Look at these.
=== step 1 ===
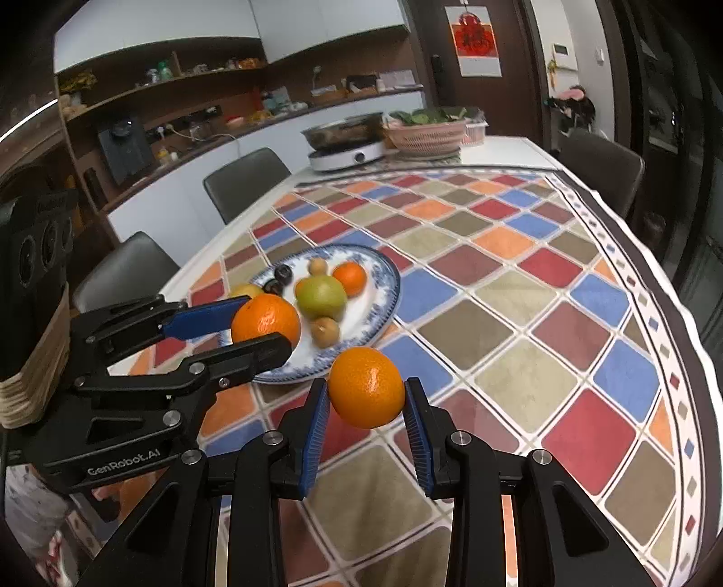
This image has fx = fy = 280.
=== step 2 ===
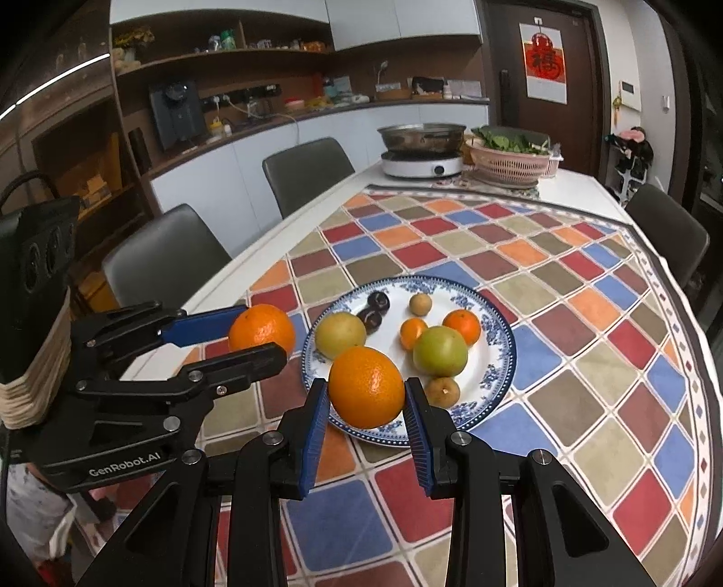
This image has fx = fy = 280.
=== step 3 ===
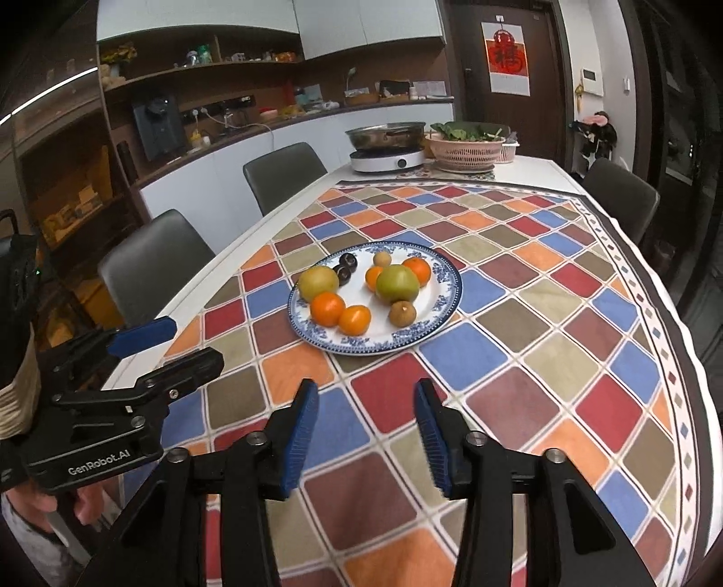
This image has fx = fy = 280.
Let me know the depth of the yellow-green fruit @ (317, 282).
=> 32.3 centimeters
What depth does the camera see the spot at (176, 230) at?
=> 73.4 centimeters
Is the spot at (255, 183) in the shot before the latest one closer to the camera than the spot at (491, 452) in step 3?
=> No
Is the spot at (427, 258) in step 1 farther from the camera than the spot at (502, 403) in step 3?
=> Yes
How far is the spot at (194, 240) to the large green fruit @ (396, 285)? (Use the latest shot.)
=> 80.9 centimeters
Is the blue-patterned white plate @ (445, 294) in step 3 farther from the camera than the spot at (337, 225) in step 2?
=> No
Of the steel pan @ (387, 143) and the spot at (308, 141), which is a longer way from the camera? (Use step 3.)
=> The spot at (308, 141)
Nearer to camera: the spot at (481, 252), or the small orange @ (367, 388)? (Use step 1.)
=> The small orange @ (367, 388)
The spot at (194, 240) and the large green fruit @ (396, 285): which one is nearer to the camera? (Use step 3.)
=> The large green fruit @ (396, 285)
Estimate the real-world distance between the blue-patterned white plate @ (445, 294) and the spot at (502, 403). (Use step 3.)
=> 14.4 centimeters
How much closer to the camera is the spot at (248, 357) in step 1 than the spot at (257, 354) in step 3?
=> 19.2 centimeters
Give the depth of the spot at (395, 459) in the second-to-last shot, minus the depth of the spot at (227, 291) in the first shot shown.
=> -18.7 centimeters
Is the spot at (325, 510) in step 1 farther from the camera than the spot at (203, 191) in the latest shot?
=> No
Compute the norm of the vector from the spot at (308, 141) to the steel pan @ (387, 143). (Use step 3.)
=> 106.0 centimeters
